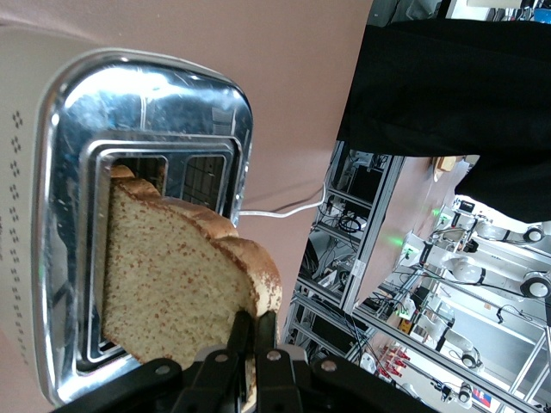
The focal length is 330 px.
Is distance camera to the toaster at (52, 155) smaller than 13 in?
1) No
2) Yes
2) Yes
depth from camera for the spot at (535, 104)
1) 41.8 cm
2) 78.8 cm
2) 78.8 cm
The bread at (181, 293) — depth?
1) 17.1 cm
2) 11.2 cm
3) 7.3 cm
1) 17.1 cm
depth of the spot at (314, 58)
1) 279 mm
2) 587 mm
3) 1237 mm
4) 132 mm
2) 587 mm
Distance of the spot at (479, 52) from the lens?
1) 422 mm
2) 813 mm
2) 813 mm
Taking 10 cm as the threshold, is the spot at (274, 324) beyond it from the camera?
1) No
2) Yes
2) Yes
